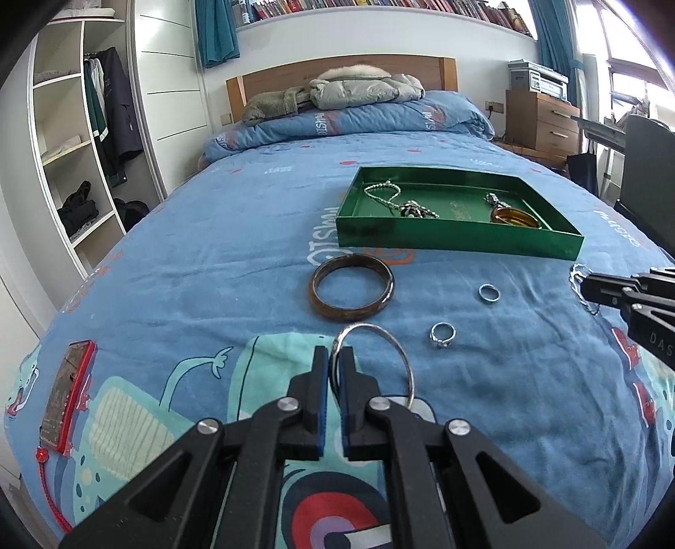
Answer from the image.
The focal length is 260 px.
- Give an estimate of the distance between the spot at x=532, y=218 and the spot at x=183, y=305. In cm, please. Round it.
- Just about 44 cm.
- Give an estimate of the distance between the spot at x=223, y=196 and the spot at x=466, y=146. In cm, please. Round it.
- Just about 85 cm.
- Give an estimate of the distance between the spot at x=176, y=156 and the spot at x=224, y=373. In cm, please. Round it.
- Just about 155 cm.
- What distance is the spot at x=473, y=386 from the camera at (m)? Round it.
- Maybe 0.14 m.
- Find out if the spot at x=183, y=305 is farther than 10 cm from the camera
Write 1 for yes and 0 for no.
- 1
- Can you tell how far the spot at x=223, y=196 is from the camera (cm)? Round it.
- 53 cm from the camera.
